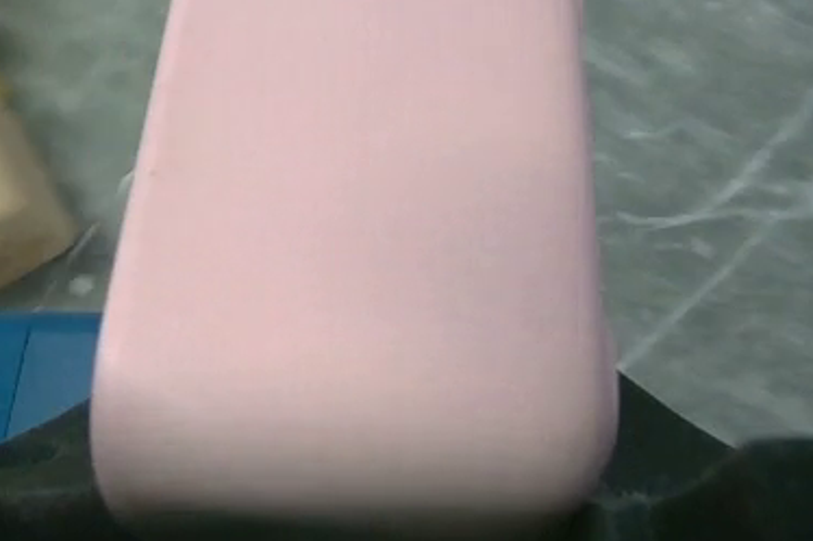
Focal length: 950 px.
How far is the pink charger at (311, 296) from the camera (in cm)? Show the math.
Actual size: about 3.2 cm
Opposite edges: (111, 283), (603, 315)
Size in the image = sqrt((603 - 111)^2 + (315 - 283)^2) = 493 px
Depth = focal length * actual size / size in the image = 950 * 3.2 / 493 = 6.2 cm
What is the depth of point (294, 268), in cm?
6.2
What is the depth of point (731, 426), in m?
0.344
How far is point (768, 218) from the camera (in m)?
0.364
